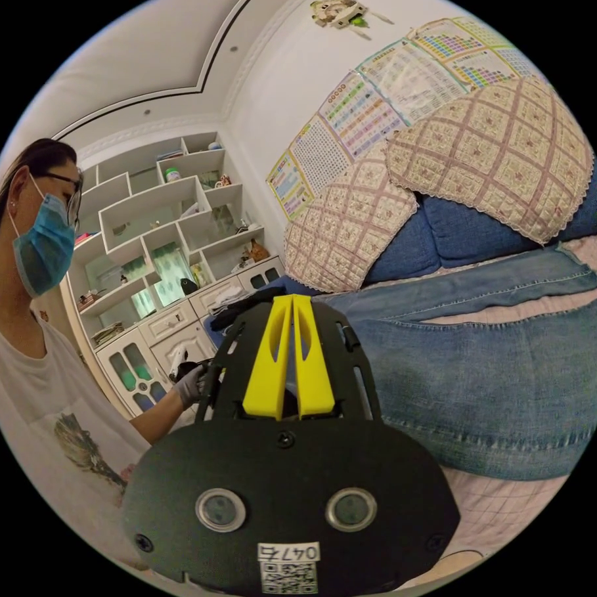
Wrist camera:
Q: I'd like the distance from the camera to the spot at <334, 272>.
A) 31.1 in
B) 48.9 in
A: B)
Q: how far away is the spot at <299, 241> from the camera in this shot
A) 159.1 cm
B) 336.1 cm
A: A)
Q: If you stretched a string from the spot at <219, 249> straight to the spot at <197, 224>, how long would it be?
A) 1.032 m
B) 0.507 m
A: B)
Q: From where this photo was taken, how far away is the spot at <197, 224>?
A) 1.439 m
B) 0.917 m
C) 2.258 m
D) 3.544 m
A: C)
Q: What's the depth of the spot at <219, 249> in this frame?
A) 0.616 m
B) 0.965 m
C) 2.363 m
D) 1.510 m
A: C)
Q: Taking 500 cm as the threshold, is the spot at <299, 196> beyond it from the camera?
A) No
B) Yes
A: A)
